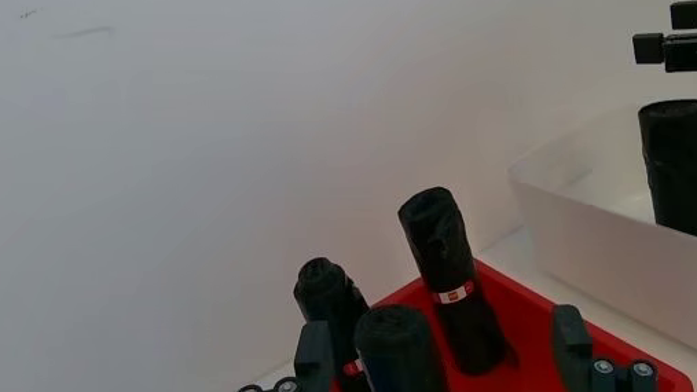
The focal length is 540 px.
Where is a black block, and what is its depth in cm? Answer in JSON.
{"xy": [404, 373], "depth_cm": 27.3}
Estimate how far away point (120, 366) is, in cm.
46.2
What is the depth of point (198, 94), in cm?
45.6
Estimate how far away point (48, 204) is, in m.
0.42
